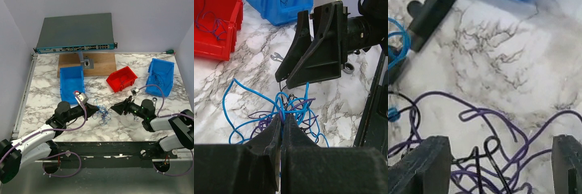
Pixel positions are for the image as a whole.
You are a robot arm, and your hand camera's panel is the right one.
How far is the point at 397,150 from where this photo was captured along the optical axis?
38.7cm

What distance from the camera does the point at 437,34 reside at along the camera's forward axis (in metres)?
0.432

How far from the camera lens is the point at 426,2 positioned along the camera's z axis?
429 mm

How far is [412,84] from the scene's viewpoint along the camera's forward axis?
1.395 feet

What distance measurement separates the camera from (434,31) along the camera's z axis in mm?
440

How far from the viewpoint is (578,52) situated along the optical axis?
27.6 cm

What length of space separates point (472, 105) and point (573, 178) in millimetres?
235

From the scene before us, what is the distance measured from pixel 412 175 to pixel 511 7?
10.90 inches

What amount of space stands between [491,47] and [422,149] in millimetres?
236

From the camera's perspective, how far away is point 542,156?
0.852 ft

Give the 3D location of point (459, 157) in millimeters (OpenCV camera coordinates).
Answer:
(-20, 49, 320)

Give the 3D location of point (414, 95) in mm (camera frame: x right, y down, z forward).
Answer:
(-72, -2, 412)

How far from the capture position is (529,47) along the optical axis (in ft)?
1.037

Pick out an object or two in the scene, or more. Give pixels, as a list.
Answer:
- cables (494, 165)
